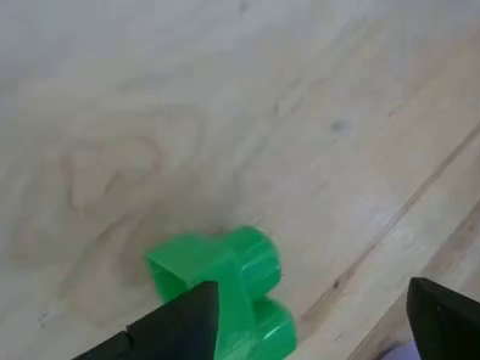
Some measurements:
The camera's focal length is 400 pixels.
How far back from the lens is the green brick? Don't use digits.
one hundred twenty-two millimetres
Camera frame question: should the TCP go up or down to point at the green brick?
down
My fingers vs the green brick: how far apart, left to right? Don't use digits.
left by twenty-four millimetres
